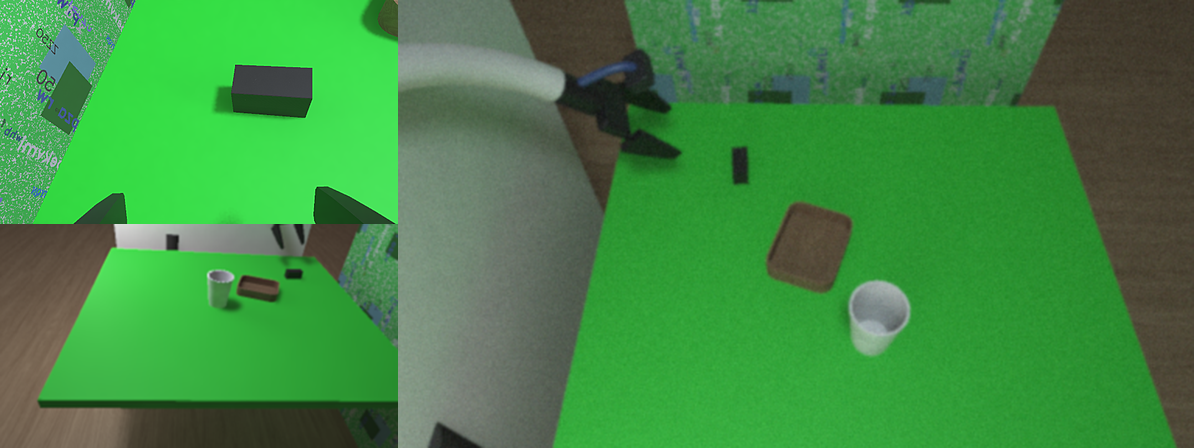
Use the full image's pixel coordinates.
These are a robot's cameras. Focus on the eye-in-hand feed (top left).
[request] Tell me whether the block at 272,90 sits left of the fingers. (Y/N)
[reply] N
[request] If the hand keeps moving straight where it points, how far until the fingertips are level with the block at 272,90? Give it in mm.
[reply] 97
